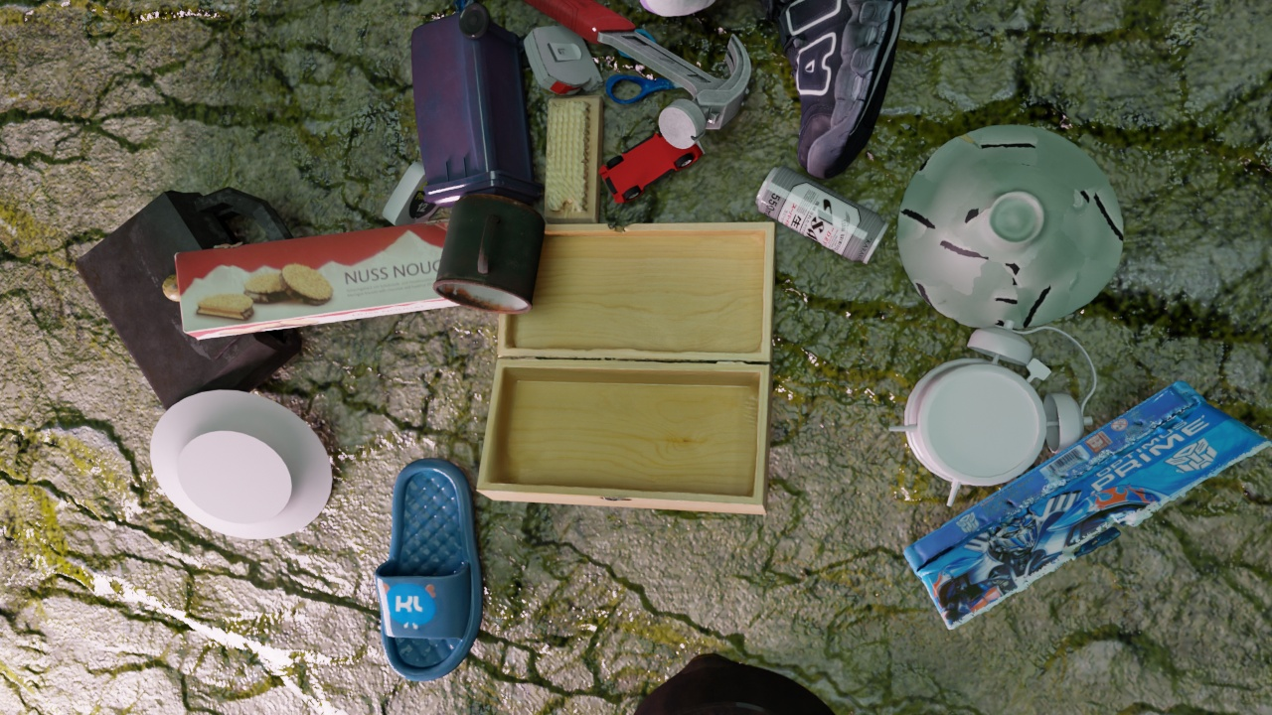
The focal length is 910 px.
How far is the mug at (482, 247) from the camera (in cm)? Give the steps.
Edges: (503, 196), (480, 309)
Physical span ≈ 9.7 cm
Span in the image = √((503 - 480)² + (309 - 196)²) = 115 px
Depth = focal length · physical span / span in the image = 910 · 9.7 / 115 = 76.8 cm
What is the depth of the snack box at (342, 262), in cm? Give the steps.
Edges: (178, 300), (439, 267)
Physical span ≈ 23.6 cm
Span in the image = √((439 - 178)² + (300 - 267)²) = 263 px
Depth = focal length · physical span / span in the image = 910 · 23.6 / 263 = 81.7 cm
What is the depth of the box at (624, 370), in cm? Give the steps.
Edges: (494, 370), (770, 368)
Physical span ≈ 24.2 cm
Span in the image = √((770 - 494)² + (370 - 368)²) = 276 px
Depth = focal length · physical span / span in the image = 910 · 24.2 / 276 = 79.8 cm
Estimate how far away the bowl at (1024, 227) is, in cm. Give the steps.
Edges: (897, 227), (1124, 227)
Physical span ≈ 18.0 cm
Span in the image = 1124 - 897 = 227 px
Depth = focal length · physical span / span in the image = 910 · 18.0 / 227 = 72.2 cm
